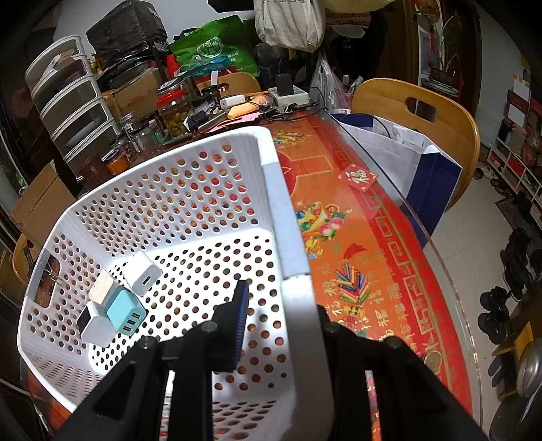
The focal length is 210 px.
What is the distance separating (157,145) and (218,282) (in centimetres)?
52.8

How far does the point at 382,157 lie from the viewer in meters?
0.388

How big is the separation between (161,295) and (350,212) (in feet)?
0.826

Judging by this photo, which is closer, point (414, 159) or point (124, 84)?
point (414, 159)

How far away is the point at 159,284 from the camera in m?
0.220

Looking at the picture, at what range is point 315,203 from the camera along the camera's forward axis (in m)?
0.270

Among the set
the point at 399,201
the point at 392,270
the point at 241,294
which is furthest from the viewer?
the point at 399,201

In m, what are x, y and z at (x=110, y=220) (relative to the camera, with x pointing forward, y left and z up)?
(0.216, 0.207, 0.017)

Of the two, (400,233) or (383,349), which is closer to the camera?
(383,349)

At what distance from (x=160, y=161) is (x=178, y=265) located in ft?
0.405

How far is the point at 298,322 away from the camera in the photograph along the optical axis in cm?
6.2

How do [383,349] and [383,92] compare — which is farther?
[383,92]

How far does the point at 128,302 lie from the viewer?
0.180 metres

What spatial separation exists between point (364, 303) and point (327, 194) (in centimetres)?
15.8

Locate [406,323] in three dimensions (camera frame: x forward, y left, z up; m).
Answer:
(0.153, -0.131, -0.085)

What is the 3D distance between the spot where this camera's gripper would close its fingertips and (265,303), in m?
0.064

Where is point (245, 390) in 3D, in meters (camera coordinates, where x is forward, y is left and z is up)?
(0.136, 0.019, -0.130)

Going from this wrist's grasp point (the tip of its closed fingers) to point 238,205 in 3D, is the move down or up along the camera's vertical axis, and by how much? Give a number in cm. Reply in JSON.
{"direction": "up", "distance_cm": 6.7}

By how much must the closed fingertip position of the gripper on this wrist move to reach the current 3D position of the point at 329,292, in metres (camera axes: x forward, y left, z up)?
(0.063, -0.059, -0.021)

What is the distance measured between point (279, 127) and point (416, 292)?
0.439 m

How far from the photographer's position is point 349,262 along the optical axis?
0.682 feet

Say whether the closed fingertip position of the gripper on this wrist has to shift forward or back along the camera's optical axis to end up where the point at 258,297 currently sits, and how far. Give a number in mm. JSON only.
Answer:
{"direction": "forward", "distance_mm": 60}

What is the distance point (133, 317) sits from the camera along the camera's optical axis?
0.177 meters

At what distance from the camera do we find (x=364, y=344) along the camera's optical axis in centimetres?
7.2

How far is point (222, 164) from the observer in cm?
18.2

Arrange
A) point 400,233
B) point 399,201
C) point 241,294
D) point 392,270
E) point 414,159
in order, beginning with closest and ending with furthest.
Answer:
point 241,294, point 392,270, point 400,233, point 399,201, point 414,159

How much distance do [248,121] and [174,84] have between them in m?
0.269
